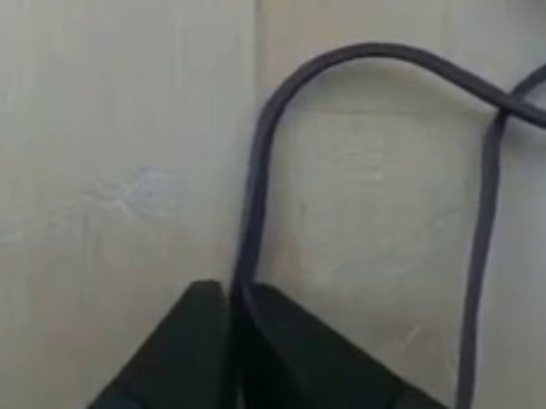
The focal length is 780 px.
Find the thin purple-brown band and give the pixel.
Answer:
(248, 234)

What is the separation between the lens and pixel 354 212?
11.3 cm

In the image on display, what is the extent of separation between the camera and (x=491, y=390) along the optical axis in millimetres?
113

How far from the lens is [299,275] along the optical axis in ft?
0.362

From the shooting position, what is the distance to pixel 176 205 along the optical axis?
0.356 feet

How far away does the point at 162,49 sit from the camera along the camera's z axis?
0.110m

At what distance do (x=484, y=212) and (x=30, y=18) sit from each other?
7.1cm

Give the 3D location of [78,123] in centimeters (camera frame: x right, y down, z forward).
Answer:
(-2.8, -1.1, 10.7)

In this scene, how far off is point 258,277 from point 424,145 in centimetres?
3.1

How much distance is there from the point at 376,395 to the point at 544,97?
2.48 inches

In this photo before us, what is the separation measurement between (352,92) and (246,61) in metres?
0.016

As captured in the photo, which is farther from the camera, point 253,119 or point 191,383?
point 253,119

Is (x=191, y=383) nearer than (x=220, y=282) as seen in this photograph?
Yes

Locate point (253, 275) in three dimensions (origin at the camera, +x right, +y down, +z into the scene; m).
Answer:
(-0.003, 0.010, 0.109)

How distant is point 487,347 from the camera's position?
0.114 metres

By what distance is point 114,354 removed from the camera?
105 millimetres

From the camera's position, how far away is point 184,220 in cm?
10.8
